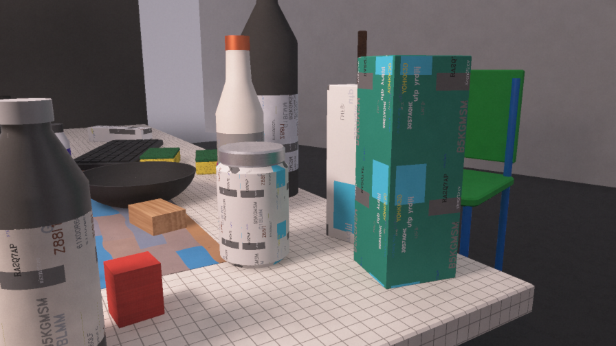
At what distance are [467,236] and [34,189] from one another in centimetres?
139.0

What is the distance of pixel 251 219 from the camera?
43.6 cm

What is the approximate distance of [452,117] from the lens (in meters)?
0.395

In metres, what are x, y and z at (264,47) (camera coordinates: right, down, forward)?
(-0.061, -0.175, 0.645)

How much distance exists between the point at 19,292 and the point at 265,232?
8.50 inches

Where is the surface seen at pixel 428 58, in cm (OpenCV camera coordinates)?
(9.8, -9.3, 37.6)

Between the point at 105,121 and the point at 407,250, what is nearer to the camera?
the point at 407,250

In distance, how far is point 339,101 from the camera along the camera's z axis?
49.8 cm

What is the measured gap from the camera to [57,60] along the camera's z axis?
1.469 metres

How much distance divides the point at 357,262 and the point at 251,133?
0.207 metres

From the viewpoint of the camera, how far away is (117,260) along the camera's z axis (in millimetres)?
366

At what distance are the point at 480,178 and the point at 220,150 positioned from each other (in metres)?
1.451

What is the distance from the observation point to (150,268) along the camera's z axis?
356 mm

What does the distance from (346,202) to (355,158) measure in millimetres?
51

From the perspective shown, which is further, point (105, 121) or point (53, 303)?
point (105, 121)

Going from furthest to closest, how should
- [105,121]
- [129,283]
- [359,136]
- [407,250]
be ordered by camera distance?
[105,121] → [359,136] → [407,250] → [129,283]

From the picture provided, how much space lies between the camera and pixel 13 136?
0.865 feet

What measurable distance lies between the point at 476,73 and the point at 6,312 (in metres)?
1.745

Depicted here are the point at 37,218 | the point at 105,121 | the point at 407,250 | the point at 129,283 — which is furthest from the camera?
the point at 105,121

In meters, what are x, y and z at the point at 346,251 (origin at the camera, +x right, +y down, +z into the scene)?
(0.041, 0.085, 0.497)

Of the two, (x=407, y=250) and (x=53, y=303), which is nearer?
(x=53, y=303)

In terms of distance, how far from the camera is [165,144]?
1.204 meters

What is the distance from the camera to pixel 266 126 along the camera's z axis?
0.669m
